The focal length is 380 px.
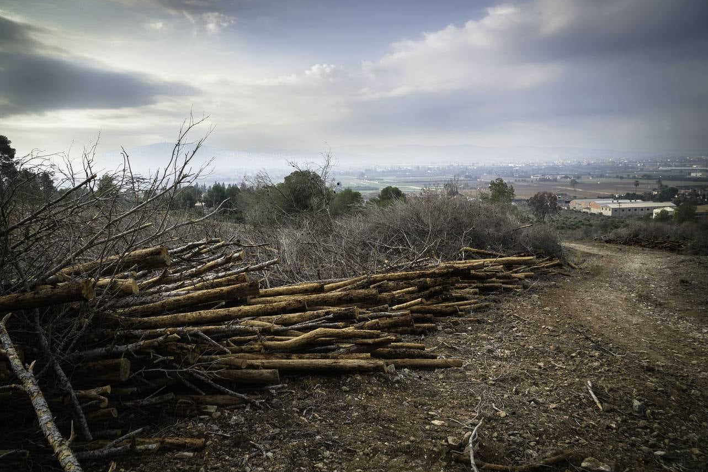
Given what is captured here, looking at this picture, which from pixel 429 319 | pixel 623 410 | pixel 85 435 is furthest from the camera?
pixel 429 319

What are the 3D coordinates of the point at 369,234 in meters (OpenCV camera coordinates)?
(0.51, -0.06, 12.48)

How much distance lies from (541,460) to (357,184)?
101 ft

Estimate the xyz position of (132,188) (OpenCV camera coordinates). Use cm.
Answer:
(-236, -51, 395)

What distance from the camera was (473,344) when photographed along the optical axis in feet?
17.4

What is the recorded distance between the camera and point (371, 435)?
9.86 feet

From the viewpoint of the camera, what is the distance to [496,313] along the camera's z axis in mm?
6703

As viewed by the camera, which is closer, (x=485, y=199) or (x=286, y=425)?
(x=286, y=425)

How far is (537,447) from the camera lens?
3.01 m

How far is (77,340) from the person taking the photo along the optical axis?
304 cm

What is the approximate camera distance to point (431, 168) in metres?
57.2

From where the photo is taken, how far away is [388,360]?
4.33 m

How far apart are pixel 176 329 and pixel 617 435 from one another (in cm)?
395

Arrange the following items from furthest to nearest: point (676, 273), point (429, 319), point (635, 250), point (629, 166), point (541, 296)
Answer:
point (629, 166)
point (635, 250)
point (676, 273)
point (541, 296)
point (429, 319)

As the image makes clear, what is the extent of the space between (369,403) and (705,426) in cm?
305

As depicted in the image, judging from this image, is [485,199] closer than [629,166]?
Yes

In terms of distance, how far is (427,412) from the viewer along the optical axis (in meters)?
3.46

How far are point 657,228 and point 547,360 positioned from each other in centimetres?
2029

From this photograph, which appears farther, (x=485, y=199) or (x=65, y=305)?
(x=485, y=199)

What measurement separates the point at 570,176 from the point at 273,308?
49.3 meters

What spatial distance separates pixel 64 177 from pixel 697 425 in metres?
6.66

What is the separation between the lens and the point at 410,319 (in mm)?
5301

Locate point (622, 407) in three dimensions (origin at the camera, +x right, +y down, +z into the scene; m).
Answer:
(2.64, 1.68, 3.74)
